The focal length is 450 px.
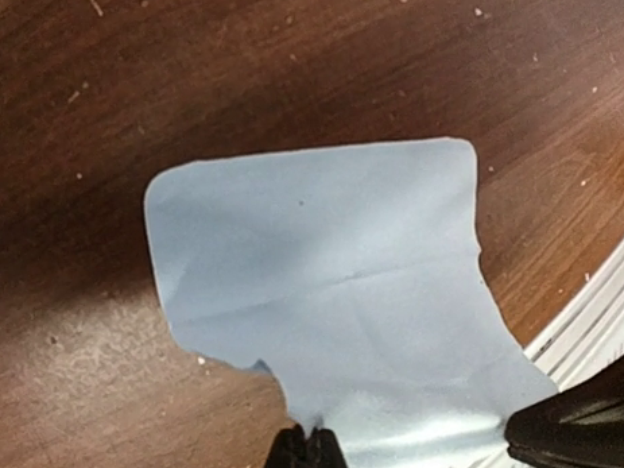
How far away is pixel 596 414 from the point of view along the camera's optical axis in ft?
0.430

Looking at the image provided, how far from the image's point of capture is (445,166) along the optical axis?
177 mm

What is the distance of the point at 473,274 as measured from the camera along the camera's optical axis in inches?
7.74

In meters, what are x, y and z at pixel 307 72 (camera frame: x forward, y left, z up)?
(0.141, 0.001, 0.053)

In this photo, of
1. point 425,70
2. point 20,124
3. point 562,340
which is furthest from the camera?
point 562,340

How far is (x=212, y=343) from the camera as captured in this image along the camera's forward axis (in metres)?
0.146

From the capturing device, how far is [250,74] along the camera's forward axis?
13.3 centimetres

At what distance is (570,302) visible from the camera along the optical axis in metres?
0.258

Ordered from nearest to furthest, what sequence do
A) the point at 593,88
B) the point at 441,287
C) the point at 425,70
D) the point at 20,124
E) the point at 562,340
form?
the point at 20,124
the point at 425,70
the point at 441,287
the point at 593,88
the point at 562,340

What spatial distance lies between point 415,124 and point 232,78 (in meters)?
0.073

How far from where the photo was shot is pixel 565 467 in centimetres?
12.4

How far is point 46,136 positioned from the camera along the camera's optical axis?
110 mm

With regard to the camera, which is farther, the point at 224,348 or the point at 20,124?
the point at 224,348

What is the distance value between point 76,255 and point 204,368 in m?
0.059

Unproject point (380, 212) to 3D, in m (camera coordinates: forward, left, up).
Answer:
(0.167, -0.026, 0.008)

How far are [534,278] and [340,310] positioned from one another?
5.19 inches

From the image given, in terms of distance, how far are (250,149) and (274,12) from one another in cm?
4.4

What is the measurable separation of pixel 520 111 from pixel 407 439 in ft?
0.496

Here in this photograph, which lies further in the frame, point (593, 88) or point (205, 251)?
point (593, 88)

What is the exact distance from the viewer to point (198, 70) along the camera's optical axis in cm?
12.6

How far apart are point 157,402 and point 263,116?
0.104 m

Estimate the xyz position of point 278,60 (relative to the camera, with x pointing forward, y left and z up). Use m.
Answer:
(0.136, 0.011, 0.055)

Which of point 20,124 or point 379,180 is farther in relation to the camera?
point 379,180
